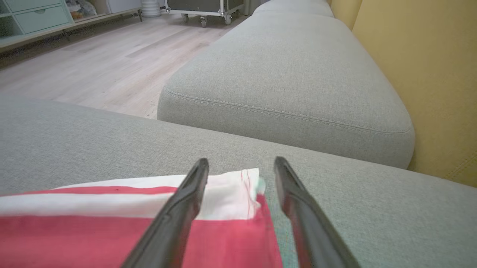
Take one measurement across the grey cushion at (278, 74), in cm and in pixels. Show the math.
Physical size ≈ 49.8 cm
Edges: (194, 58), (400, 99)
Apparent size = √((400 - 194)² + (99 - 58)²) = 210 px
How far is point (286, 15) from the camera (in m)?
0.910
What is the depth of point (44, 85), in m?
1.112
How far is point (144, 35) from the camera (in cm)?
191.2
